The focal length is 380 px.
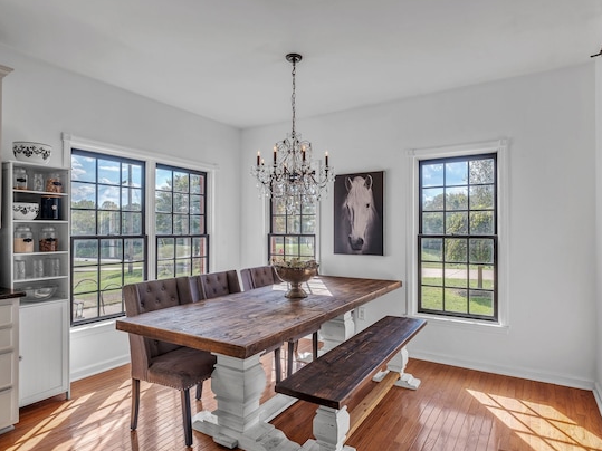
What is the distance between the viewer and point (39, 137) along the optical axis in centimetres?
335

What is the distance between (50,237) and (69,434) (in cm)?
159

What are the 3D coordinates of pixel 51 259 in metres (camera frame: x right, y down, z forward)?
(-2.12, 0.29, 3.33)

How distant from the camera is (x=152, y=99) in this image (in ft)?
14.0

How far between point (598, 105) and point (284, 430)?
3626 mm

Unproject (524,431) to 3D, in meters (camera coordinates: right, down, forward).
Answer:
(1.56, 1.44, 2.56)

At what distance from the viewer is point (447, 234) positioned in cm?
396

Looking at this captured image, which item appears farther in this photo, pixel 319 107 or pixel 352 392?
pixel 319 107

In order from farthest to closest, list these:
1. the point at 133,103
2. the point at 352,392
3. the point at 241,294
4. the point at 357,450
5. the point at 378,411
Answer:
the point at 133,103, the point at 241,294, the point at 378,411, the point at 357,450, the point at 352,392

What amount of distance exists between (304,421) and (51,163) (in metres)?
3.06

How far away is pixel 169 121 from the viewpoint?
4486 millimetres

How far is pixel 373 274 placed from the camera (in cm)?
434

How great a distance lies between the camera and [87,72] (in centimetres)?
357

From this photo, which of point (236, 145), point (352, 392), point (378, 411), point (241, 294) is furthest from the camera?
point (236, 145)

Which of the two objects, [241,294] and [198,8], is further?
[241,294]

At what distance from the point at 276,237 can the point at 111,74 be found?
2669 millimetres

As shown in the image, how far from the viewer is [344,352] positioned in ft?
8.49

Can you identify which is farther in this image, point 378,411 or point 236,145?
point 236,145

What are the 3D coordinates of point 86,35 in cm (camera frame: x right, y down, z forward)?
(-158, -141, 287)

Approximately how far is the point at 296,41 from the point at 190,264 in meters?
3.03

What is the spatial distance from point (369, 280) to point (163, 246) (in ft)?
7.94

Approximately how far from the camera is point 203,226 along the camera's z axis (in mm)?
5050

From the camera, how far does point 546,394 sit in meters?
3.10
